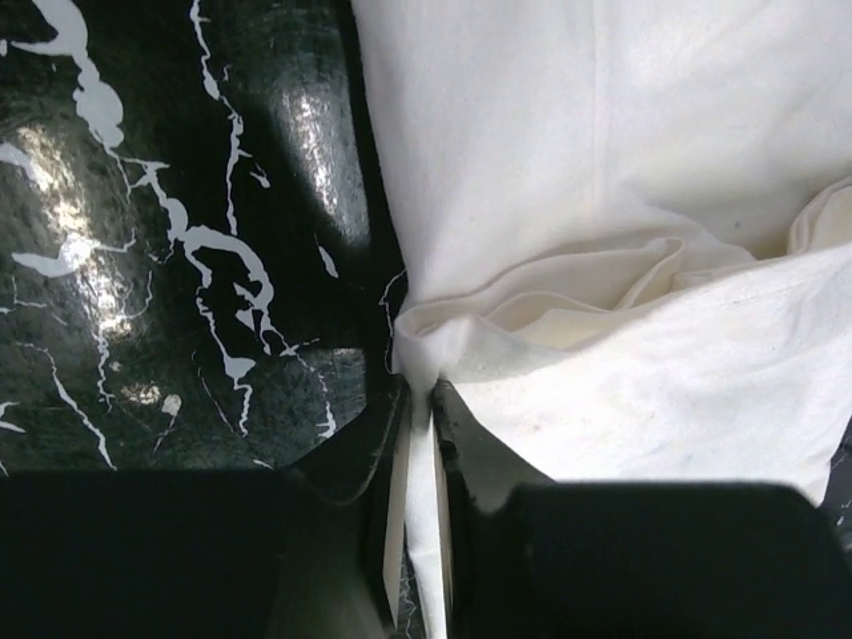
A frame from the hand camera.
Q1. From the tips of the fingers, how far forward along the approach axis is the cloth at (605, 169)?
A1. Looks like 5.1 centimeters.

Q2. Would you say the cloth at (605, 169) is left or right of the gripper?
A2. Right, I think.

